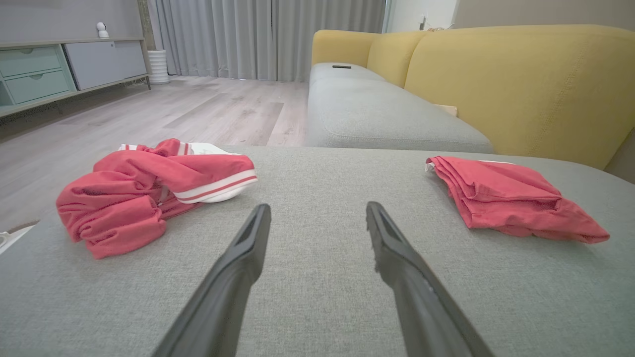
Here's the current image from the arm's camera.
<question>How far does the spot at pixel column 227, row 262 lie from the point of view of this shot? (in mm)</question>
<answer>74 mm from the camera.</answer>
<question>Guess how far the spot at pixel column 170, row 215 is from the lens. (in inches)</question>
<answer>That's 10.9 in.</answer>
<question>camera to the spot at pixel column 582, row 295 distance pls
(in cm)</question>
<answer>22.1 cm.</answer>
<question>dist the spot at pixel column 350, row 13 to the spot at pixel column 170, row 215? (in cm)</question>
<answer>388.3 cm</answer>
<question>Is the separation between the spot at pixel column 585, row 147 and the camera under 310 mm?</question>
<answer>no</answer>
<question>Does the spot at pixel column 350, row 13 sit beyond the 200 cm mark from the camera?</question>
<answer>yes</answer>
